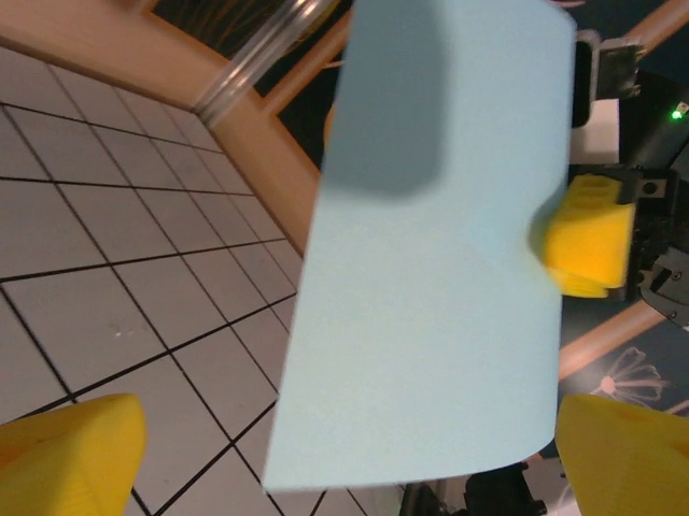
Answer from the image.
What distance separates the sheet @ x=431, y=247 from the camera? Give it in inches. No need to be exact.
5 inches.
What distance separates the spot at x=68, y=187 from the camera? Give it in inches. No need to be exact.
16 inches.
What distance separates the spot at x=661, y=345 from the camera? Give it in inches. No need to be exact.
25 inches.
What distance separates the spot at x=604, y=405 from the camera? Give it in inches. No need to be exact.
3 inches.
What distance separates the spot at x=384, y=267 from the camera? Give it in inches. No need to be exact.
5 inches.
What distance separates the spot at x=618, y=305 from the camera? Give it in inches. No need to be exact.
26 inches.
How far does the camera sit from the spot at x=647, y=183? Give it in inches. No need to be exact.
8 inches.
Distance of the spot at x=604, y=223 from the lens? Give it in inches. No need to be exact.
6 inches.
